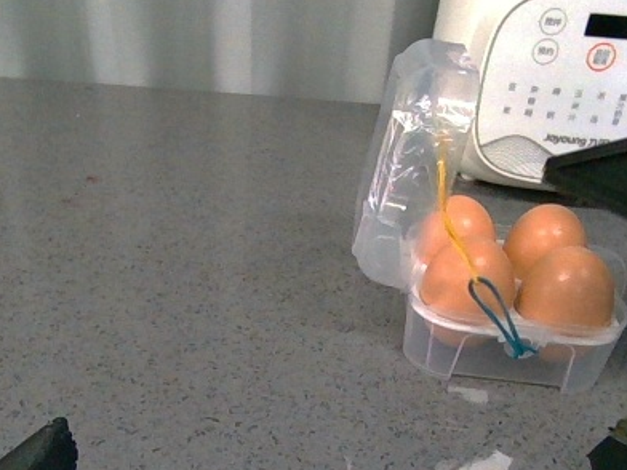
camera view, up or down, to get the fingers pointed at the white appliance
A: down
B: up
B
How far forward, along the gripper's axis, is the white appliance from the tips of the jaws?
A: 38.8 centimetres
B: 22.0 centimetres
A
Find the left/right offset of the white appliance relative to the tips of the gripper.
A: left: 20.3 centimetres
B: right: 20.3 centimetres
B
